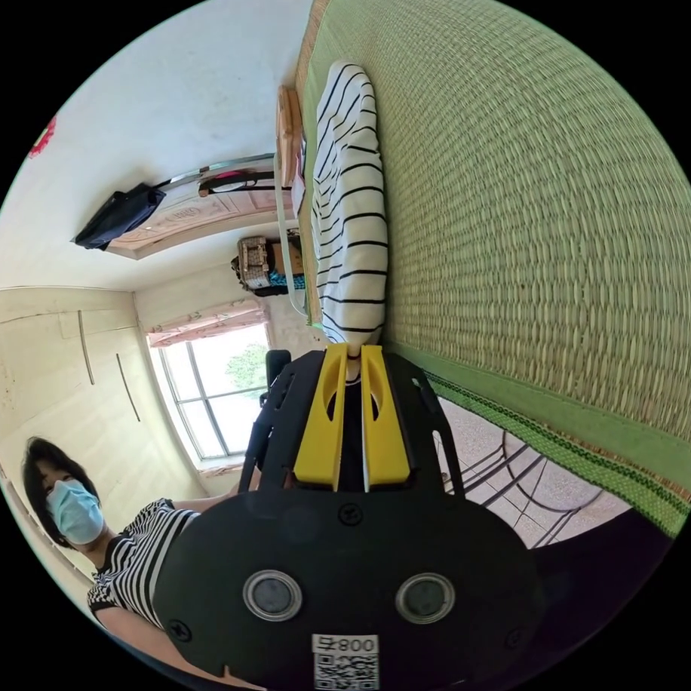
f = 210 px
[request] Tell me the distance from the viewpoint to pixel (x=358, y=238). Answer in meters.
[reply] 0.17
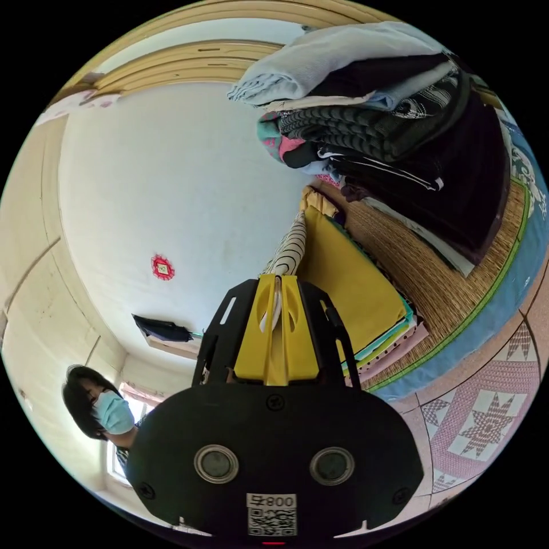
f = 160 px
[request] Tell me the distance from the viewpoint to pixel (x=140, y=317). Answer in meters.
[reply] 1.66
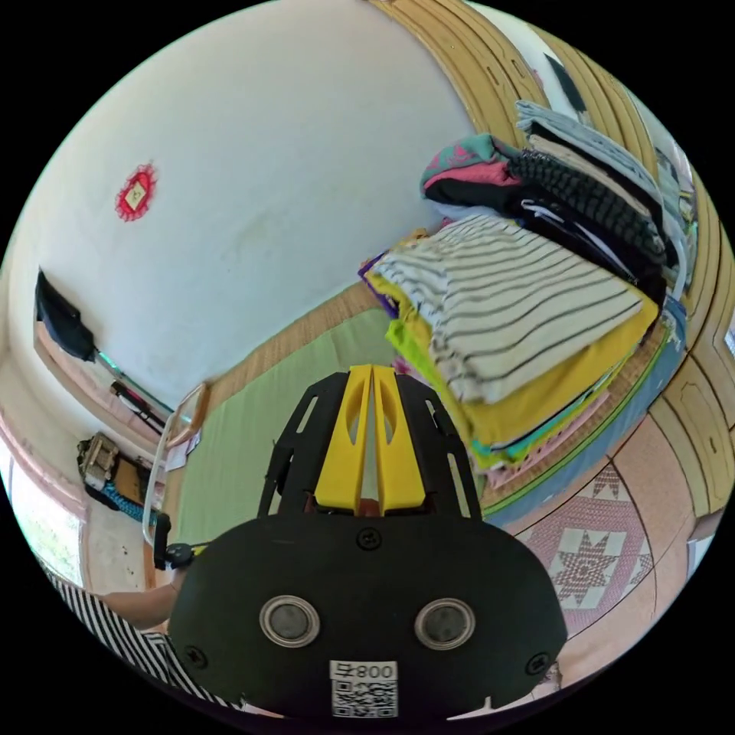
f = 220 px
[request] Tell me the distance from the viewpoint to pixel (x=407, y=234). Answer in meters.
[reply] 0.90
